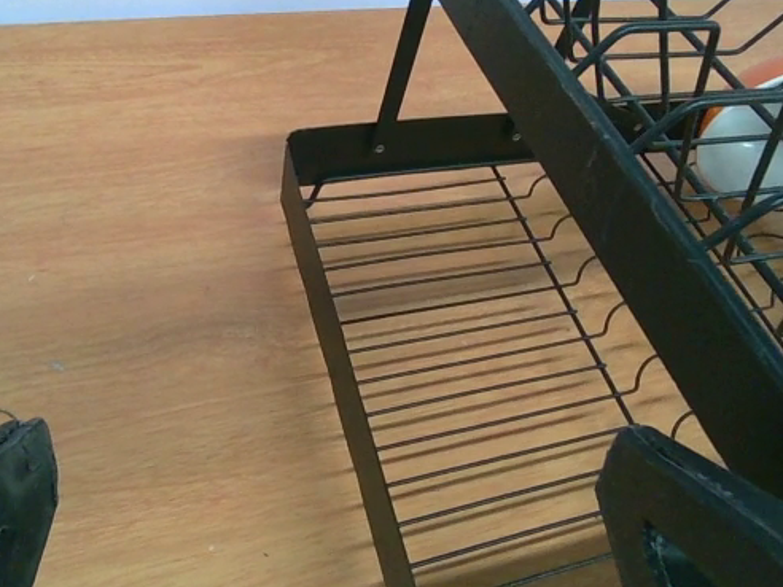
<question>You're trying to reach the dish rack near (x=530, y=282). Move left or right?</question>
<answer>Right.</answer>
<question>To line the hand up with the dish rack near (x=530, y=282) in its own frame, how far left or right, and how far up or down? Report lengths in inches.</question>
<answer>5.1 inches to the right, 5.2 inches down.</answer>
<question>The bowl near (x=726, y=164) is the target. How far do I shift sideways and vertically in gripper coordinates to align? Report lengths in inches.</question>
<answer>9.3 inches to the right, 1.9 inches down.</answer>
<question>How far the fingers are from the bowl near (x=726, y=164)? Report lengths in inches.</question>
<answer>14.6 inches.</answer>
